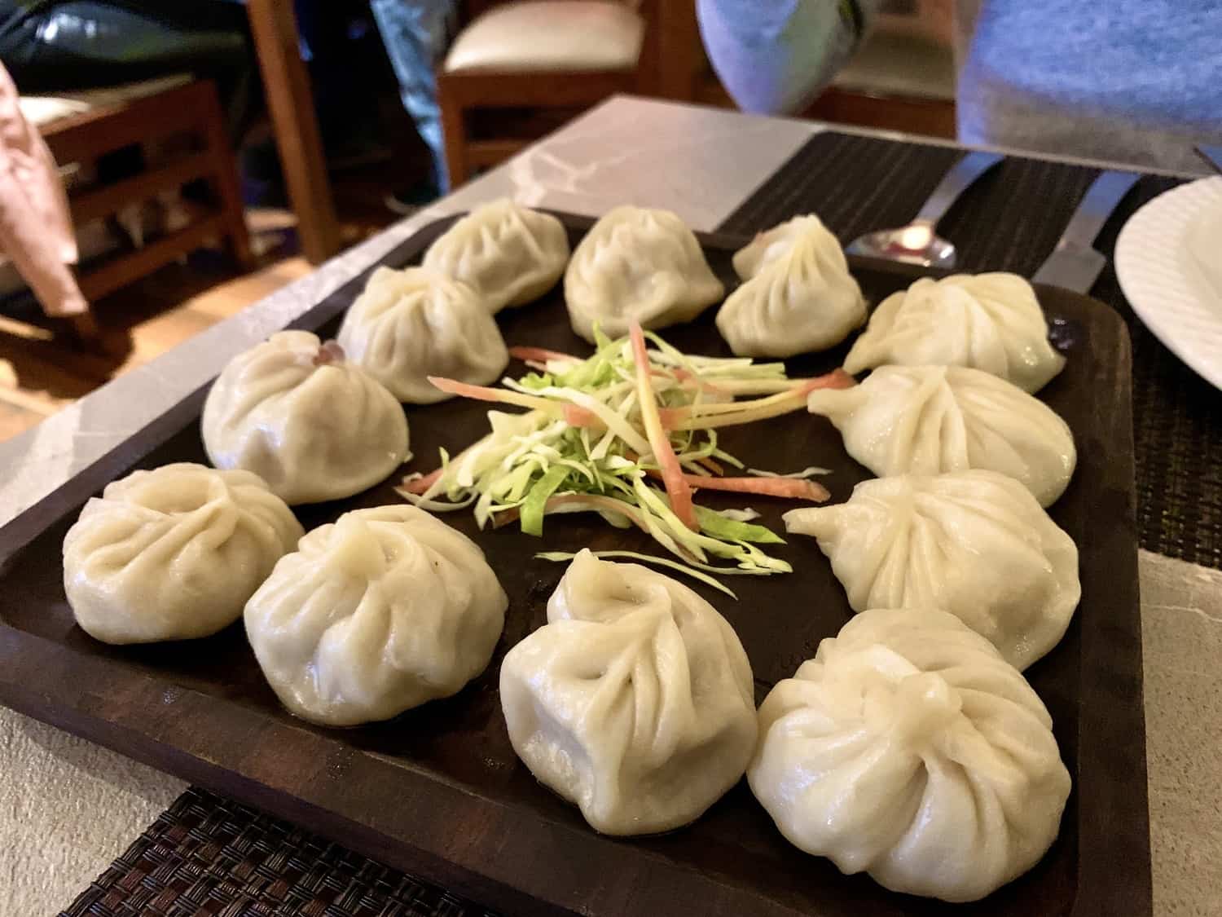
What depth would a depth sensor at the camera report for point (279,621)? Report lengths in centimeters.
29.1 centimeters
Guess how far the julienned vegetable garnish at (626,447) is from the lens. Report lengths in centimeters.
35.7 centimeters
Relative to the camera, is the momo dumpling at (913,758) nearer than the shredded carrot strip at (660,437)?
Yes
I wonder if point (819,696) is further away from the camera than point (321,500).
No
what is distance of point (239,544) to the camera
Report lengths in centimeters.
31.5 centimeters
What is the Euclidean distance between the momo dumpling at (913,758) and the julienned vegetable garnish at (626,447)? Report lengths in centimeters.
12.9 centimeters
